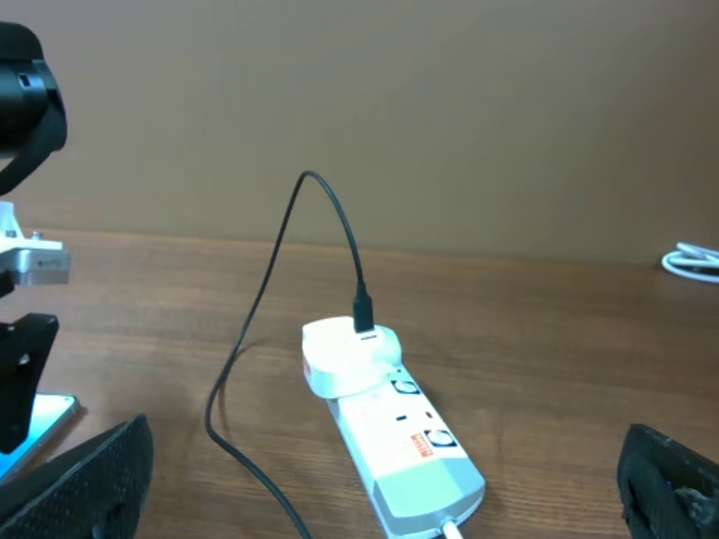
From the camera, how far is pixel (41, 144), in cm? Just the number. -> 26.6
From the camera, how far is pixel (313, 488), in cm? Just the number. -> 30.6
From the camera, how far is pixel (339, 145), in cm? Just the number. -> 60.1
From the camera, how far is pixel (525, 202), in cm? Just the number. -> 60.2
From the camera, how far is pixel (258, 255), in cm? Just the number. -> 62.4
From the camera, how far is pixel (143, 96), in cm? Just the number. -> 60.6
